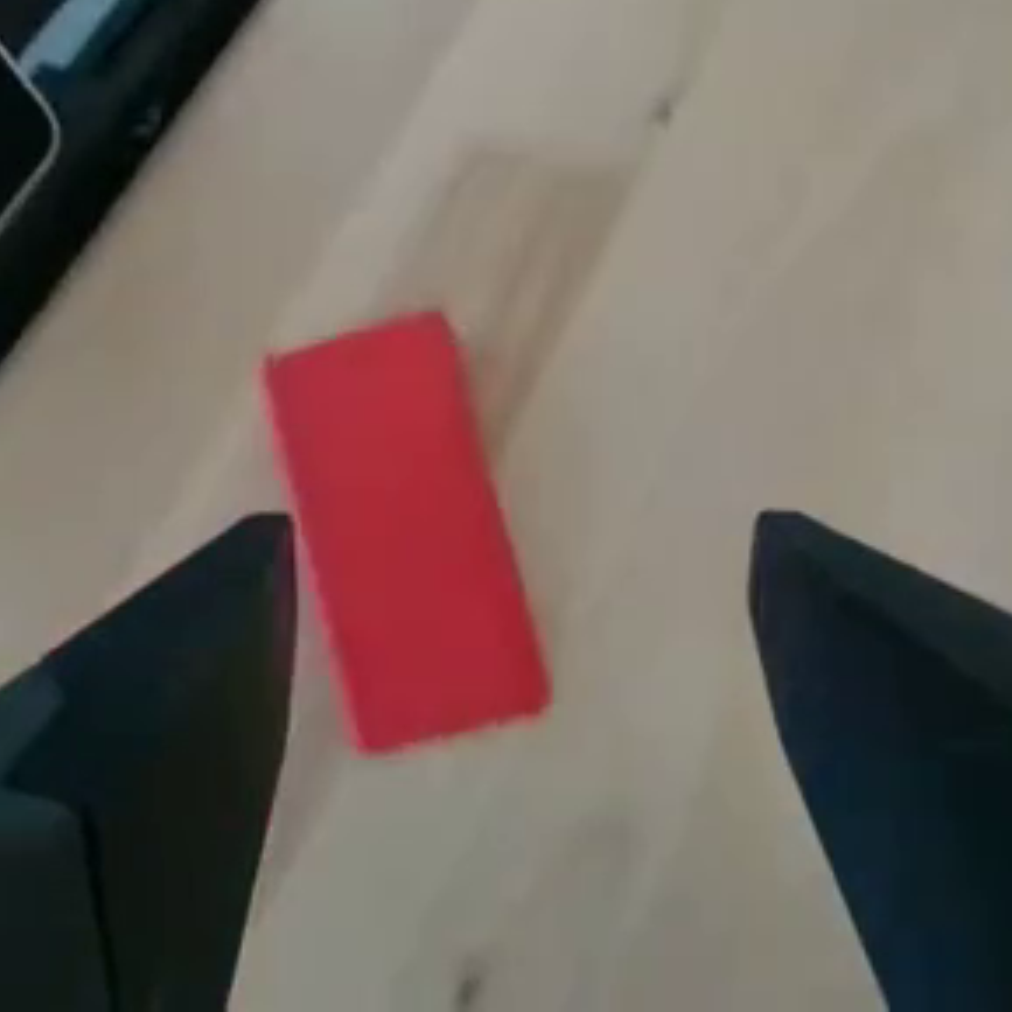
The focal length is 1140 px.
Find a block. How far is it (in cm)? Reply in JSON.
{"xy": [411, 576], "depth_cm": 16.2}
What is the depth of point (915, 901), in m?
0.083
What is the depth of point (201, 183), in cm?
22.3
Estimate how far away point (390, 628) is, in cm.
16.1
